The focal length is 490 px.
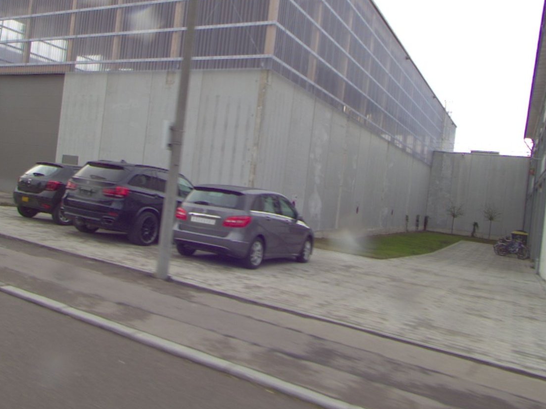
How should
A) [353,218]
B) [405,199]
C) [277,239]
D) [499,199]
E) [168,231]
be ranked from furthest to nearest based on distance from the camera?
[499,199] → [405,199] → [353,218] → [277,239] → [168,231]

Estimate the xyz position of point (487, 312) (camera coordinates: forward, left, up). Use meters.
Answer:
(8.47, -3.53, -1.72)

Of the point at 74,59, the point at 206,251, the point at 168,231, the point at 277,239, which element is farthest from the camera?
the point at 74,59

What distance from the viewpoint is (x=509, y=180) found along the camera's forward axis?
49.2 metres

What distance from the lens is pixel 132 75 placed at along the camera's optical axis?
819 inches

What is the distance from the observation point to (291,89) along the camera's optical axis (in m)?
19.8

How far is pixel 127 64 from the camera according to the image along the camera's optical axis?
68.0 feet

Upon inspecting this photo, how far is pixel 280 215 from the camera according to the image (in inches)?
418

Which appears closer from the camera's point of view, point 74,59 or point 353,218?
point 74,59

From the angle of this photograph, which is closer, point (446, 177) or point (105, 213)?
point (105, 213)

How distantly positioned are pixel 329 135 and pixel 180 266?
665 inches

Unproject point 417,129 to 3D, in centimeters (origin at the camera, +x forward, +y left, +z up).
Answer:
(4346, -1250, 632)

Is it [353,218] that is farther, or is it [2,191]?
[353,218]

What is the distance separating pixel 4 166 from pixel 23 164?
62.1 inches

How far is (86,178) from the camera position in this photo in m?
10.2

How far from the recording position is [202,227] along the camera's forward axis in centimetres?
930

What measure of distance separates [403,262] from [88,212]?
10.3 meters

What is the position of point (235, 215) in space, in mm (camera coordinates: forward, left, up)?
(9101, 711, -189)

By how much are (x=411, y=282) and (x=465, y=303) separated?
6.41 feet

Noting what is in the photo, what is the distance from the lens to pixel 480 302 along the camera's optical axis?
31.4 feet

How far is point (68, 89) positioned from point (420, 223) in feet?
116

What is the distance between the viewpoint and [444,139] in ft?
181

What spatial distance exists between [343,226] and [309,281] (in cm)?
1904
